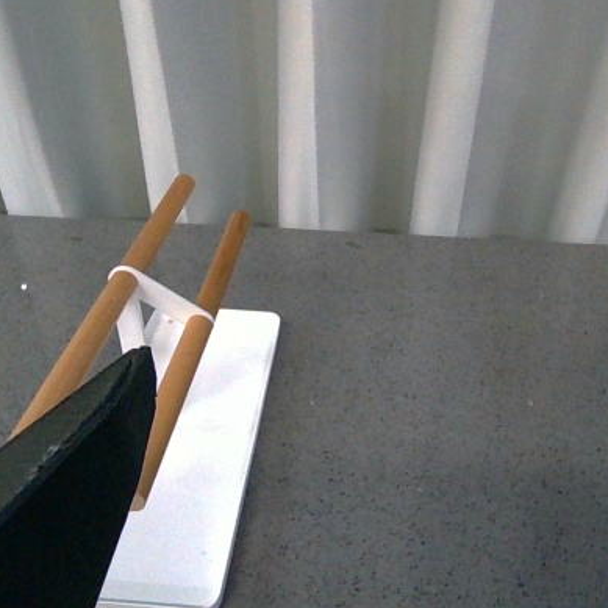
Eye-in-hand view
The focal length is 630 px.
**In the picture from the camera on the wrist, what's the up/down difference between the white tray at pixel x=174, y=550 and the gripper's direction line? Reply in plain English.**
Just 10.4 inches down.

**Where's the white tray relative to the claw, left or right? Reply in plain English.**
Should be left.

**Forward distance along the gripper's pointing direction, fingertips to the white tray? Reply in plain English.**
5.7 inches in the pointing direction.

